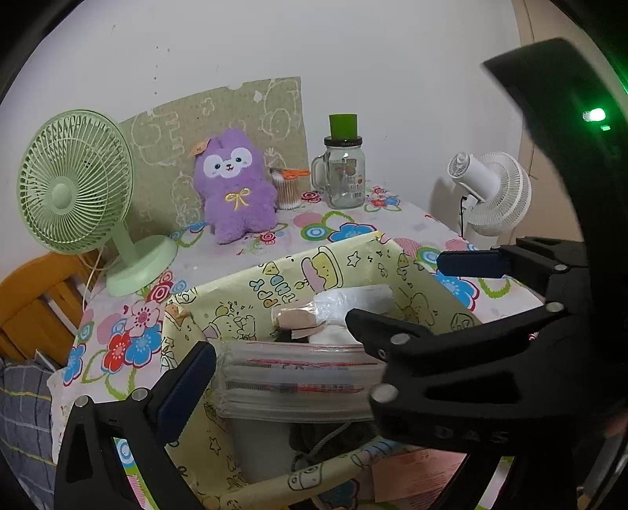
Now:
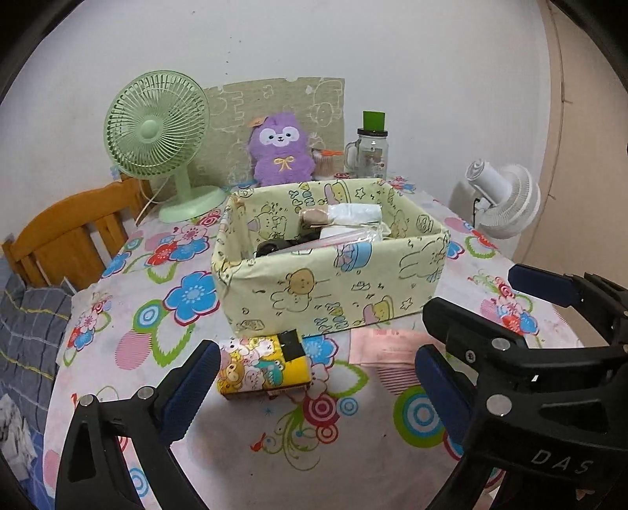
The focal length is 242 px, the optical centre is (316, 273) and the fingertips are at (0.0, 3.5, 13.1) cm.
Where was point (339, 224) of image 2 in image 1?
[334, 324]
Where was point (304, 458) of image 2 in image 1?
out of view
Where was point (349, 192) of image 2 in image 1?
[338, 263]
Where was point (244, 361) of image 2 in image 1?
out of view
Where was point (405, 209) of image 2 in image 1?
[429, 294]
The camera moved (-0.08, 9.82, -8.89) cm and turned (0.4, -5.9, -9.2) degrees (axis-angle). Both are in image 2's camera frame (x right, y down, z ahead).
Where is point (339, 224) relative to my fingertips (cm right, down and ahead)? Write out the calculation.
Same point in image 1: (334, 324)
Lens distortion: small
Corrected for the turn = (334, 324) rotated by (-0.4, 5.9, 9.2) degrees = (351, 331)
Disparity in y = 331 - 224 = 107 px
Pixels from centre = 331 - 273 = 58 px
Depth = (focal length * move down - pixels from centre * move ahead) / disparity = (242 * 9.82 - 58 * (-8.89)) / 107 = (2376.44 - (-515.62)) / 107 = 2892.06 / 107 = 27.0 cm
Right of the camera = (x - centre x) * depth / focal length = (339 - 316) * 27.0 / 242 = 2.6 cm
Down from the camera = (y - centre y) * depth / focal length = (224 - 273) * 27.0 / 242 = -5.5 cm
Offset = (right, down, depth) - fingertips = (2.6, -5.5, 27.0) - (0.0, 3.5, 13.1) = (2.6, -9.0, 13.9) cm
Between the fingers? no
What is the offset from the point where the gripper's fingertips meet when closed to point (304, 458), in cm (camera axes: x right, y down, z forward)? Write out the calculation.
Same point in image 1: out of view, so can't triangulate
Estimated depth ≈ 13.7 cm
Right of the camera ≈ -0.9 cm
Down from the camera ≈ 13.3 cm
Offset = (right, down, depth) - fingertips = (-0.9, 13.3, 13.7) - (0.0, 3.5, 13.1) = (-0.9, 9.8, 0.6) cm
Between the fingers? no
